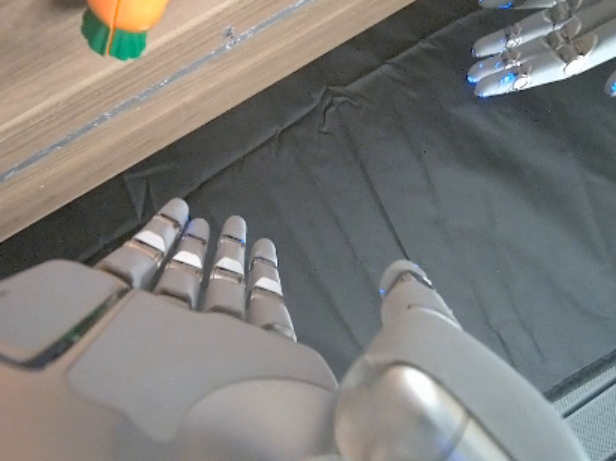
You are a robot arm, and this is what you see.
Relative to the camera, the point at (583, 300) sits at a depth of 782 millimeters.
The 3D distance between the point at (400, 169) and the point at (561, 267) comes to 381 millimeters.
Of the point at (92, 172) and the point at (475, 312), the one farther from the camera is the point at (475, 312).
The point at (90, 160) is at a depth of 401 millimeters.
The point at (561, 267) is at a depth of 762 millimeters.
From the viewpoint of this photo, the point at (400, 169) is 672 millimeters away.
